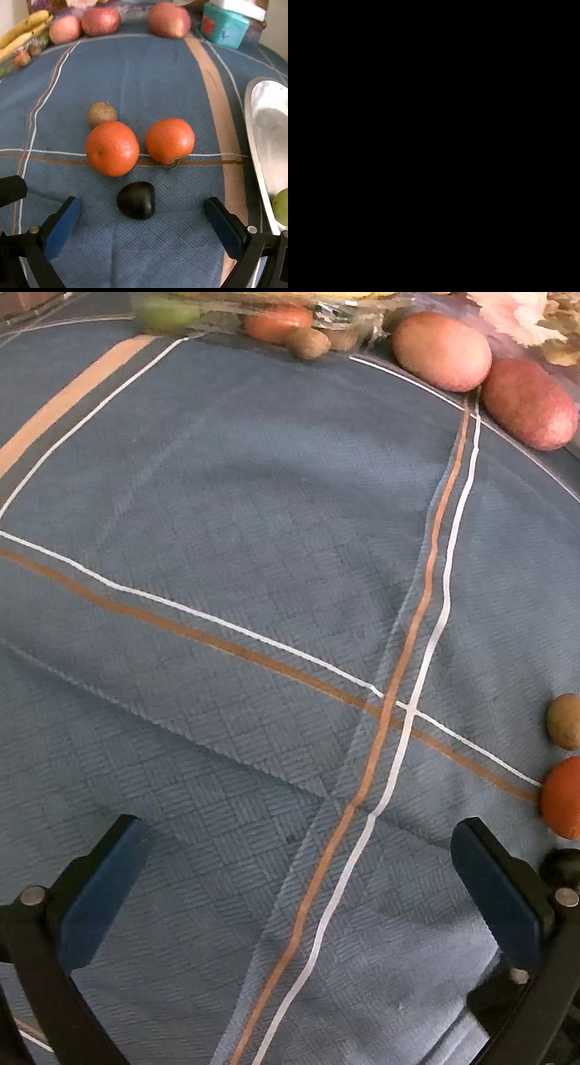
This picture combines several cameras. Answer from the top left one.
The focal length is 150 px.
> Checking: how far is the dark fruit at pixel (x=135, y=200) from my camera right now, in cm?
About 9.0 cm
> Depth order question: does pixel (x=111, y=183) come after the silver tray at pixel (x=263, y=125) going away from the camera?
No
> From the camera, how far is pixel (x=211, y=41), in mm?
About 221 mm
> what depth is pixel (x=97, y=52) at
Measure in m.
About 0.187 m
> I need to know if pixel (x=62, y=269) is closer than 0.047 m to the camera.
No
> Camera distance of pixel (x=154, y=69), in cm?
About 16.3 cm
